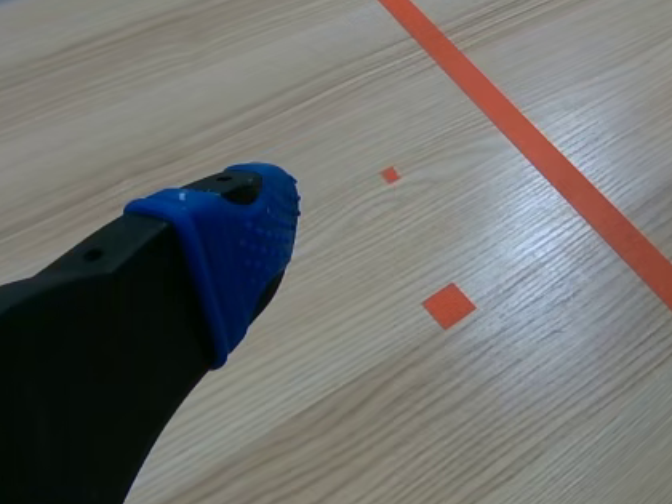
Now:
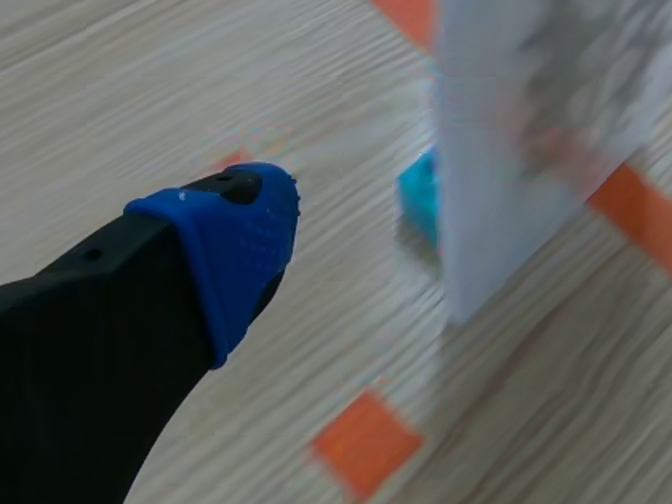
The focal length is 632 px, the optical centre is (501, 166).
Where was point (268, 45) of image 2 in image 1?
[409, 113]
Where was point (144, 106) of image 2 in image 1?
[345, 140]
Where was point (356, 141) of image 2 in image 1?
[453, 167]
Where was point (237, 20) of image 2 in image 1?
[393, 98]
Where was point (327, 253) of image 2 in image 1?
[435, 220]
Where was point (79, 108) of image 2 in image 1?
[312, 138]
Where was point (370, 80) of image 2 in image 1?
[463, 136]
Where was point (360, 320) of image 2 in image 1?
[450, 252]
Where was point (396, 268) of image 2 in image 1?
[469, 230]
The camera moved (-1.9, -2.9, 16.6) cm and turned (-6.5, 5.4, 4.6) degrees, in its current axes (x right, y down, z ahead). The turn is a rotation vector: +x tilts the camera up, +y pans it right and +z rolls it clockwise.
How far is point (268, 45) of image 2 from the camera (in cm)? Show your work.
Same point in image 1: (409, 113)
Lens distortion: small
Corrected for the turn = (409, 113) rotated by (6.5, -5.4, -4.6) degrees = (338, 48)
Disparity in x = 338 - 268 = 70 px
Pixels from centre = 338 - 501 = -163 px
Depth = (focal length · move right - pixels from centre · move ahead) / disparity = (632 · (-1.9) - (-163) · 16.6) / 70 = (-1200.8 - (-2705.8)) / 70 = 1505 / 70 = 21.5 cm
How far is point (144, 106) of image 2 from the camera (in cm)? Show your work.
Same point in image 1: (345, 140)
Lens distortion: small
Corrected for the turn = (345, 140) rotated by (6.5, -5.4, -4.6) degrees = (274, 81)
Disparity in x = 274 - 144 = 130 px
Pixels from centre = 274 - 501 = -227 px
Depth = (focal length · move right - pixels from centre · move ahead) / disparity = (632 · (-1.9) - (-227) · 16.6) / 130 = (-1200.8 - (-3768.2)) / 130 = 2567.4 / 130 = 19.7 cm
